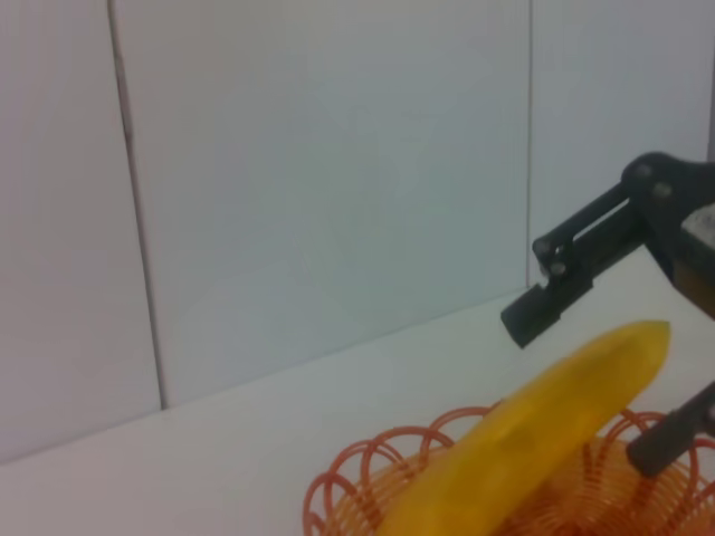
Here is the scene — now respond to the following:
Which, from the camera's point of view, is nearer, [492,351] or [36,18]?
[36,18]

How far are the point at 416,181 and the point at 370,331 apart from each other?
13.2 cm

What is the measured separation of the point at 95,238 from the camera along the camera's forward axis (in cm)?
41.6

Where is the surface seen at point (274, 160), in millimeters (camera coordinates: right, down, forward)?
(-54, -79, 483)

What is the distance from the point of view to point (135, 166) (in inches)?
16.63

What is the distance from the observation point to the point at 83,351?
1.398ft

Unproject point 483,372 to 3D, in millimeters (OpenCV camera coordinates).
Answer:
(98, 75, 501)

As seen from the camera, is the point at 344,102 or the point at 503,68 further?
the point at 503,68

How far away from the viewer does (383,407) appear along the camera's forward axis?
0.455 metres

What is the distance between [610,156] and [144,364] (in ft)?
1.786

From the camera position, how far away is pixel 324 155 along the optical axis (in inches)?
20.04

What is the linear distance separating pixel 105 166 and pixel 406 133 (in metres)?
0.245

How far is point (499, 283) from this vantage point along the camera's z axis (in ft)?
2.206

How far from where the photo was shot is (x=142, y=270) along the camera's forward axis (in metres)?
0.439

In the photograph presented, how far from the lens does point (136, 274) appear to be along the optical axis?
43.7 centimetres

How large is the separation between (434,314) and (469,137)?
161mm

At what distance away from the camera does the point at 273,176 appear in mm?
485

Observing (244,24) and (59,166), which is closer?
(59,166)

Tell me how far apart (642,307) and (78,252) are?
0.478 m

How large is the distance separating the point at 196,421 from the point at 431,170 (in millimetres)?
285

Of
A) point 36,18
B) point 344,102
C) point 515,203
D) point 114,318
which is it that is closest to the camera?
point 36,18

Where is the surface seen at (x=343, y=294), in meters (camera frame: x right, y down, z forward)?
(-0.005, 0.019, 0.547)

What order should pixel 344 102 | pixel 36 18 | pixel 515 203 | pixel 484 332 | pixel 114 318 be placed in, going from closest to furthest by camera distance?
pixel 36 18 < pixel 114 318 < pixel 344 102 < pixel 484 332 < pixel 515 203
